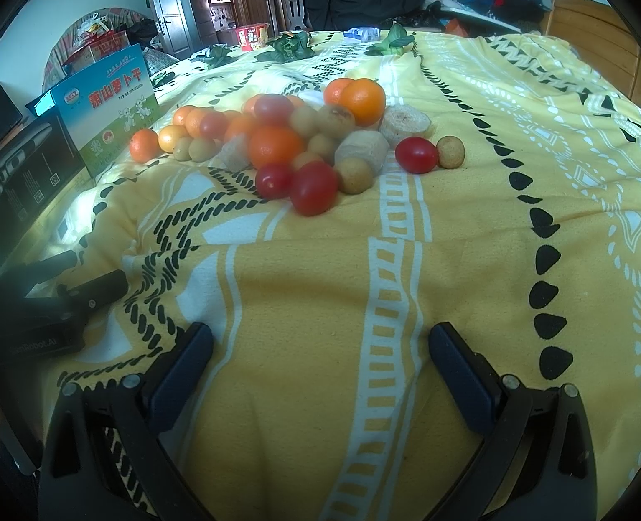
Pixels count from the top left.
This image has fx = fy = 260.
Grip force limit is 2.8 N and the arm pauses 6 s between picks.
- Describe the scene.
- A pile of small round fruits in orange, red and tan sits on a yellow patterned cloth. Boxes stand at the left, and more items lie in the background. Dark gripper jaws reach in from the bottom of the view.
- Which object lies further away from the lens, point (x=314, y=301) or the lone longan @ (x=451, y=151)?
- the lone longan @ (x=451, y=151)
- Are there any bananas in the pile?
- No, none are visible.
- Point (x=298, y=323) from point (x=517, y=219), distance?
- approximately 12.8 cm
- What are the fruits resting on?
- They are on a yellow cloth with white and black patterns.
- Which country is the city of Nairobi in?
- Kenya
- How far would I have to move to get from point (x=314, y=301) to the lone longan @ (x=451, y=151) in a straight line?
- approximately 13.3 cm
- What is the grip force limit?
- 2.8 N
